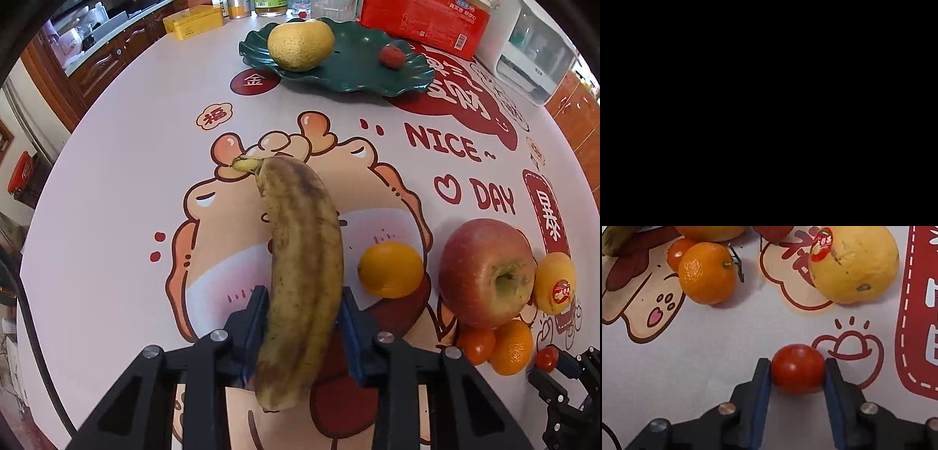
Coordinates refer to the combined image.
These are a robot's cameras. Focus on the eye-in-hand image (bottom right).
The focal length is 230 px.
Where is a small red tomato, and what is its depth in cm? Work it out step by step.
Position in the image: (798, 368)
Opposite edges: (771, 369), (825, 369)
Apparent size = 825 - 771 = 54 px
Real size ≈ 2.7 cm
Depth = focal length · real size / apparent size = 230 · 2.7 / 54 = 11.5 cm
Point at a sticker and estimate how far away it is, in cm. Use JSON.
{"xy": [822, 245], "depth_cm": 11.9}
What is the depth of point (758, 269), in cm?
16.6
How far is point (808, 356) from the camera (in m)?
0.110
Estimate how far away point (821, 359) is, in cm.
11.4
